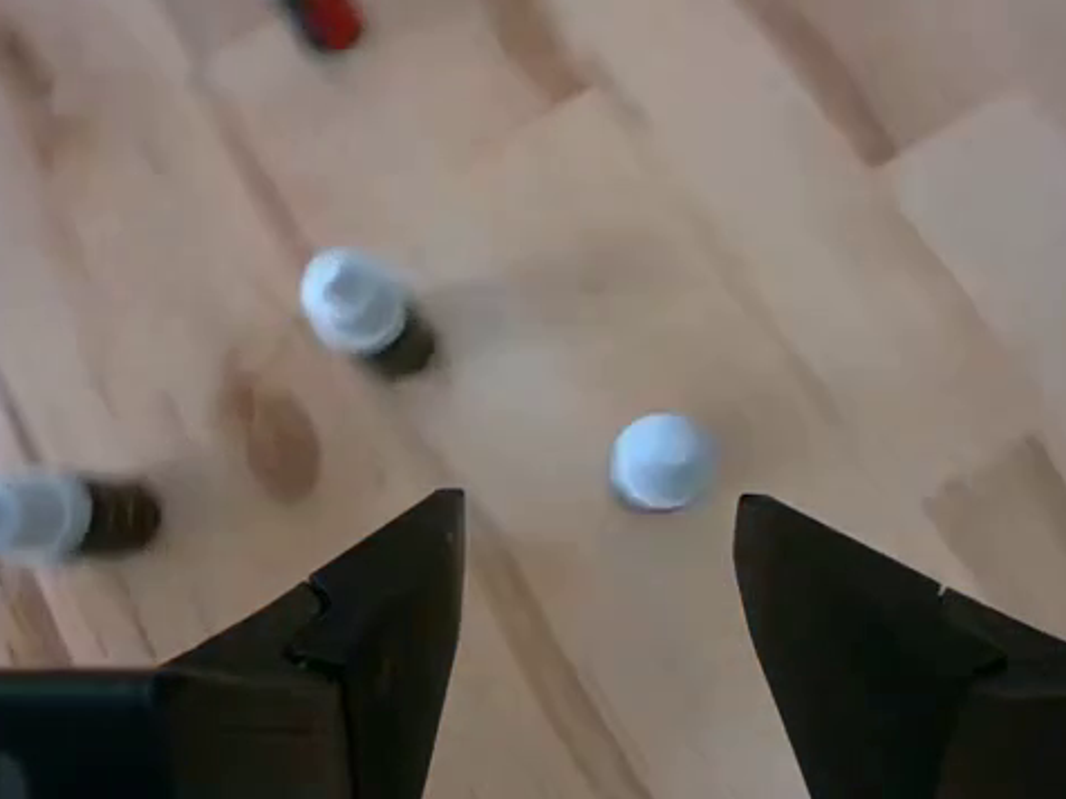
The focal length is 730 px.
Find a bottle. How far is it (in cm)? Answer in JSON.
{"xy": [36, 518], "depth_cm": 13.8}
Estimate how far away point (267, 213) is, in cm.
18.4
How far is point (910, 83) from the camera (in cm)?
18.0
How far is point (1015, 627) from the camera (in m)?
0.068
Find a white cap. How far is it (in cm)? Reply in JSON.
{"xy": [664, 464], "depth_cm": 12.4}
